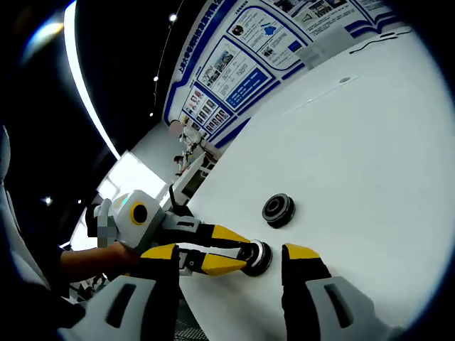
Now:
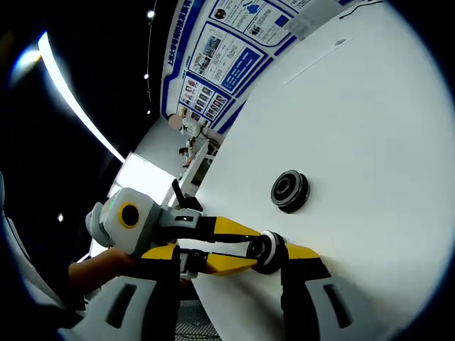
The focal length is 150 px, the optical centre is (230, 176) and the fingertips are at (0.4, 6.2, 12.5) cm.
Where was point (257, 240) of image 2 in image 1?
[246, 247]
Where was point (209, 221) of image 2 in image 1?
[208, 227]
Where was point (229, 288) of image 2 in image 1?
[215, 290]
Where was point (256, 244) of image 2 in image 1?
[246, 249]
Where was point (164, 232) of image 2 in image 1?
[165, 234]
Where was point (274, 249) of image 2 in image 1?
[260, 255]
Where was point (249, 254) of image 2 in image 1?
[240, 258]
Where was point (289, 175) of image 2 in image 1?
[279, 197]
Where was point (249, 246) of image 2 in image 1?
[239, 252]
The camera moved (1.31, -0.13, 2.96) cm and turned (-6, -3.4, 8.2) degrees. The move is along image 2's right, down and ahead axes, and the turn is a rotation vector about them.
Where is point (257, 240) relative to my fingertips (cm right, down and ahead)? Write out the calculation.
Same point in image 1: (246, 247)
Lens distortion: too large to triangulate
Depth ≈ 13.5 cm
Right of the camera ≈ 2.6 cm
Down from the camera ≈ 6.3 cm
Offset = (right, down, depth) − fingertips = (2.6, 6.3, 13.5) − (0.4, 6.2, 12.5) = (2.2, 0.1, 1.0) cm
Between the fingers? maybe
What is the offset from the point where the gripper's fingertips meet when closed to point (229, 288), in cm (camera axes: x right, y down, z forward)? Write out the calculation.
Same point in image 1: (215, 290)
Lens distortion: too large to triangulate
Depth ≈ 15.0 cm
Right of the camera ≈ -0.1 cm
Down from the camera ≈ 14.2 cm
Offset = (right, down, depth) − fingertips = (-0.1, 14.2, 15.0) − (0.4, 6.2, 12.5) = (-0.5, 8.0, 2.5) cm
Between the fingers? no
